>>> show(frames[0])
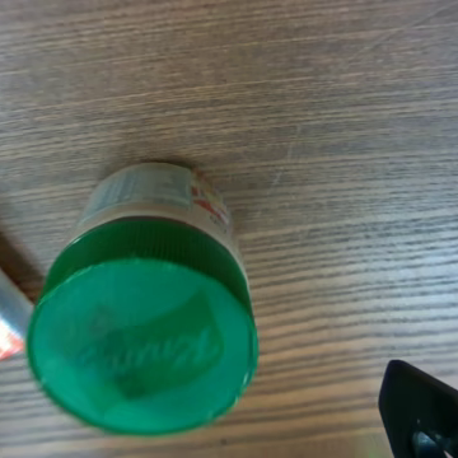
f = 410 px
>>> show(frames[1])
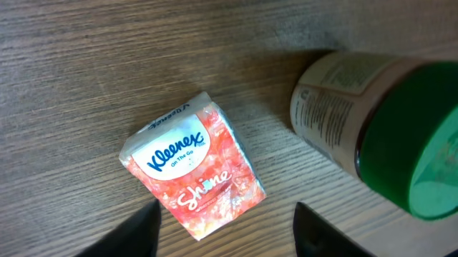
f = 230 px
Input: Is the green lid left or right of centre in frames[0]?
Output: Left
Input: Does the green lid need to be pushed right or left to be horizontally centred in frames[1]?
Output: Left
